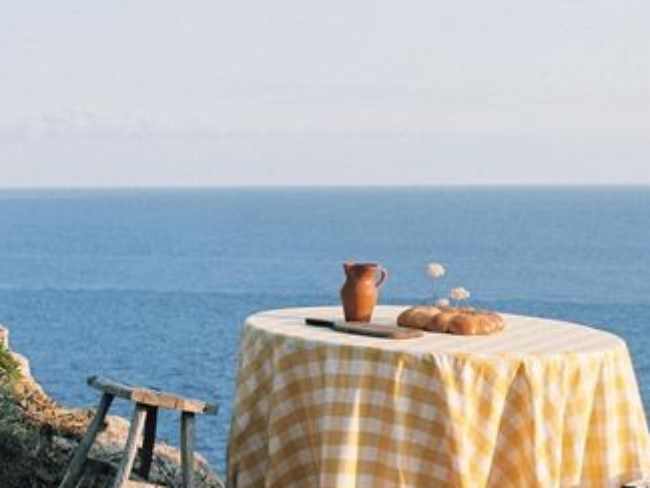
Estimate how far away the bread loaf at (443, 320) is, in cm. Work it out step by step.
Endpoints: (397, 316), (503, 325)
True size ≈ 31.1 cm
Size in pixels = √((503 - 397)² + (325 - 316)²) = 106 px
Focal length ≈ 1530 px
Distance from the camera = focal length × true size / size in pixels = 1530 × 31.1 / 106 = 448.9 cm
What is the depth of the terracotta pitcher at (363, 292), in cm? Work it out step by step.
Endpoints: (363, 261), (363, 323)
True size ≈ 18.4 cm
Size in pixels = 323 - 261 = 62 px
Distance from the camera = focal length × true size / size in pixels = 1530 × 18.4 / 62 = 454.1 cm
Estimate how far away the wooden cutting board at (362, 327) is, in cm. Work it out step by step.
Endpoints: (304, 323), (420, 335)
True size ≈ 33.5 cm
Size in pixels = √((420 - 304)² + (335 - 323)²) = 117 px
Distance from the camera = focal length × true size / size in pixels = 1530 × 33.5 / 117 = 438.1 cm
